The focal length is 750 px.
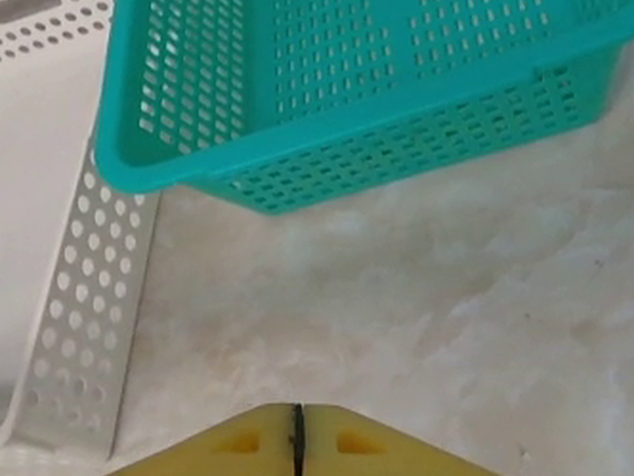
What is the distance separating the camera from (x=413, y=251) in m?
0.379

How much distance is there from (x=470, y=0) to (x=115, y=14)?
205mm

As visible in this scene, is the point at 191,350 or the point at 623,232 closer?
the point at 623,232

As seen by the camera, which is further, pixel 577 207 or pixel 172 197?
pixel 172 197

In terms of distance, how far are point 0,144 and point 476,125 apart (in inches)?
15.16

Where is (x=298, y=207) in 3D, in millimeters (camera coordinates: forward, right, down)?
(414, -10, -17)

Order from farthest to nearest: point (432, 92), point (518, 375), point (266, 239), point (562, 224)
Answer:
1. point (266, 239)
2. point (562, 224)
3. point (518, 375)
4. point (432, 92)

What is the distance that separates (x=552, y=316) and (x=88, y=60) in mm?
398

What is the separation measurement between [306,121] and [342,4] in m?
0.199

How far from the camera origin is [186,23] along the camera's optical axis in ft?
1.423

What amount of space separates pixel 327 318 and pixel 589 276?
0.126 m

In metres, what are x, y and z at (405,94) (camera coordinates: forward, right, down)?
(0.291, 0.035, -0.056)

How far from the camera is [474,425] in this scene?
0.330 metres

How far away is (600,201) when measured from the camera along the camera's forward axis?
0.350m

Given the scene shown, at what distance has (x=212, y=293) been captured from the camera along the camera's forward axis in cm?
42.0

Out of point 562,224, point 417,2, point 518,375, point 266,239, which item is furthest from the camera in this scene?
point 417,2

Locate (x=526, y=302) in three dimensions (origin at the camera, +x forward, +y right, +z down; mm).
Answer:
(344, 94, 28)

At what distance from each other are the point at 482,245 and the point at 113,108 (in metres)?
0.191

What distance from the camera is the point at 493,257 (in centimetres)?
36.0

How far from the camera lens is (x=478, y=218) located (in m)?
0.372

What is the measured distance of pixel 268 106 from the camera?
46.0cm

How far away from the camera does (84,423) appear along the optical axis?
377 millimetres
